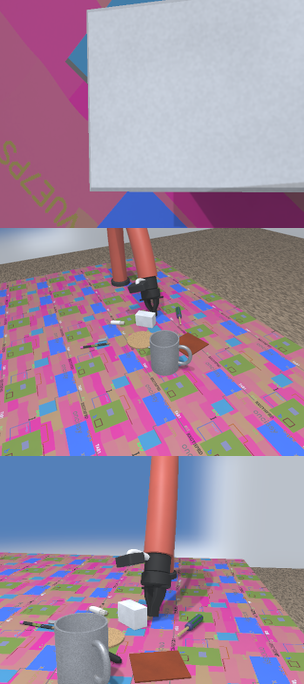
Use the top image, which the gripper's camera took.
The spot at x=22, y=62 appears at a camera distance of 6.1 inches.
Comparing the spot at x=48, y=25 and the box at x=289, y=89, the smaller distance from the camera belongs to the box at x=289, y=89.
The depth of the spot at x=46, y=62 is 6.0 inches.
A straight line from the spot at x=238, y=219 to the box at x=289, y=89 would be 2.2 inches long.
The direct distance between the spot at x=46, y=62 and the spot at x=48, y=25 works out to 0.4 inches.
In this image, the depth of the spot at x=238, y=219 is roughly 4.9 inches.
